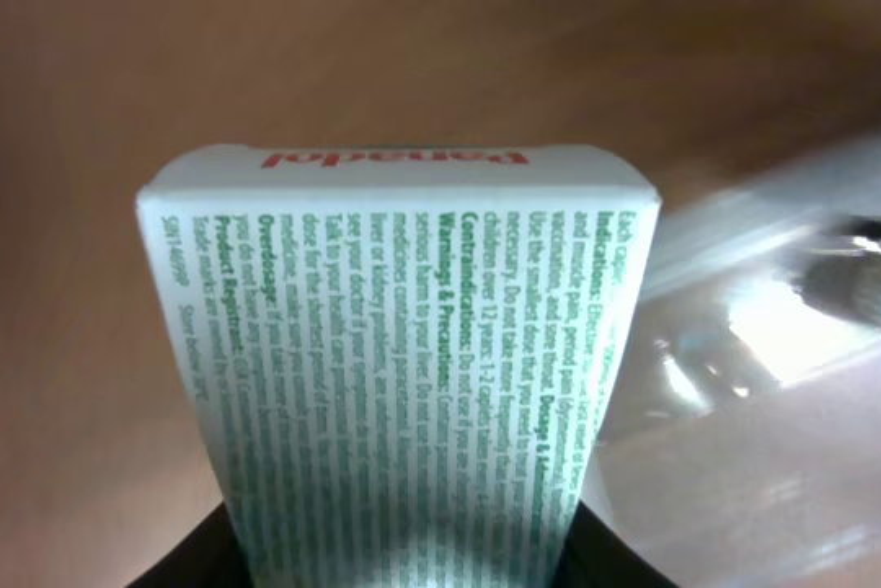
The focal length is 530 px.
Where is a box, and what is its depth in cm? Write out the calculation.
Location: (398, 285)
Endpoints: (178, 365), (617, 365)
Span in the image = 617 - 178 = 439 px
Actual span ≈ 4.8 cm
Distance from the camera = focal length · actual span / span in the image = 530 · 4.8 / 439 = 5.8 cm
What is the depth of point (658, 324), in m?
0.28
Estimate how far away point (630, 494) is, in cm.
30.2
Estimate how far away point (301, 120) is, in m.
0.25
